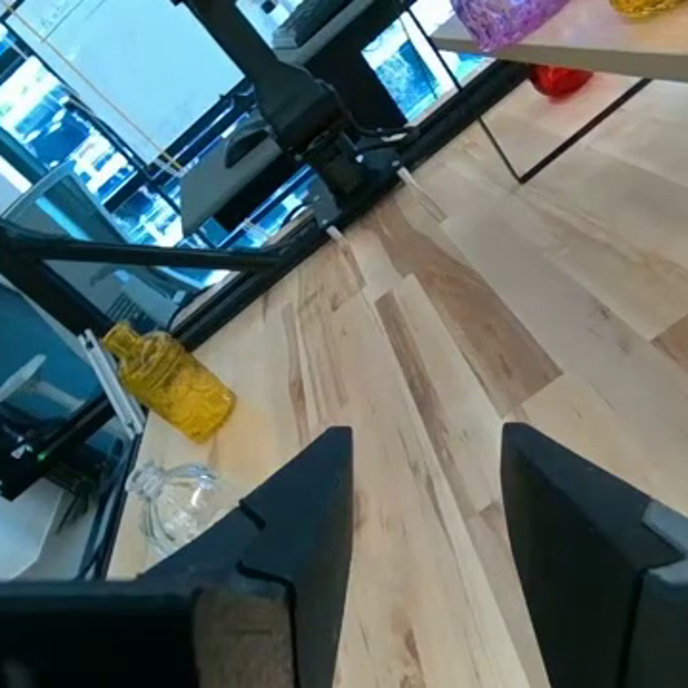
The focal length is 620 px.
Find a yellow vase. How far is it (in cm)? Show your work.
Pixel: (169, 379)
Edge pixels: (111, 329), (221, 427)
Size in the image = sqrt((221 - 111)^2 + (427 - 329)^2) = 147 px
Real size: about 13.4 cm
Depth = focal length * real size / size in the image = 620 * 13.4 / 147 = 56.5 cm
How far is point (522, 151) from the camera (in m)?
0.58
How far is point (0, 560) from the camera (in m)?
2.96
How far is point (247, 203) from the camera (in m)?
1.11
